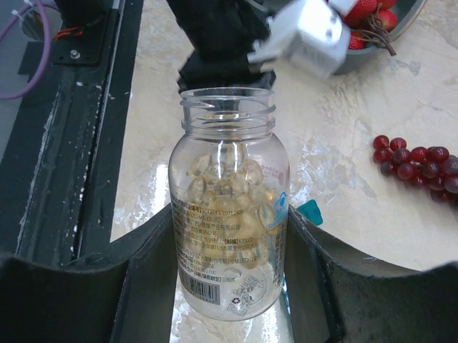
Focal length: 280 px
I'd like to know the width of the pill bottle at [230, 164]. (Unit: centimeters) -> 4.6 cm
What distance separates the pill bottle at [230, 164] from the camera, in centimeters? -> 9.6 cm
